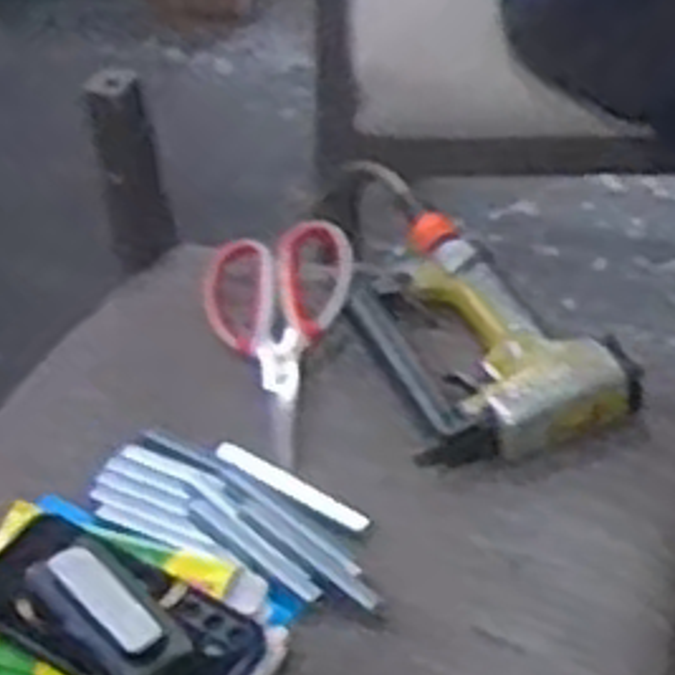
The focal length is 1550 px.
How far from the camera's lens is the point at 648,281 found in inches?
66.66

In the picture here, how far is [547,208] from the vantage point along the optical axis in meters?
1.754

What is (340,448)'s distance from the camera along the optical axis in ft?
3.100

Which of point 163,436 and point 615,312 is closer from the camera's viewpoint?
point 163,436

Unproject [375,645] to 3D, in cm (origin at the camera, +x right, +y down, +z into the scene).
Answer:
(2.1, 16.7, 83.2)

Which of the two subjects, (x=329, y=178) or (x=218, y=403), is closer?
(x=218, y=403)

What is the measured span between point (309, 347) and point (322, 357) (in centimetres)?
1.1

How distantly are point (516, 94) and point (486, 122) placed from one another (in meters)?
0.034

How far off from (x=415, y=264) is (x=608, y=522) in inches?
8.87

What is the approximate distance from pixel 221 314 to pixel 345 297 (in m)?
0.083

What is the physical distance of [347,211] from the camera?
4.284 feet

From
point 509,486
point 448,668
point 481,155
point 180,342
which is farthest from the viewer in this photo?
point 481,155

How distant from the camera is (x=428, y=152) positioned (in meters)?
1.239

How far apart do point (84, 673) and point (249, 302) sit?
0.963 ft

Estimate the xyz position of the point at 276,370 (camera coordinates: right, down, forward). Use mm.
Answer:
(-39, 21, 991)

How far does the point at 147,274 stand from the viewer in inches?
43.41

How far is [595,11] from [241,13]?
1022mm

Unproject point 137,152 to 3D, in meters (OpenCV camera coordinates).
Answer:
(-0.135, -0.124, 1.052)

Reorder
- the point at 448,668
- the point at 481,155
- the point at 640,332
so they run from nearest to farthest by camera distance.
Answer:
the point at 448,668
the point at 481,155
the point at 640,332

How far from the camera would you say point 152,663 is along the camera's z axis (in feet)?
2.605

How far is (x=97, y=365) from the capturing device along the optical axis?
1.044 meters

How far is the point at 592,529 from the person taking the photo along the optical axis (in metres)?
0.885

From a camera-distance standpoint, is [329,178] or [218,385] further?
[329,178]
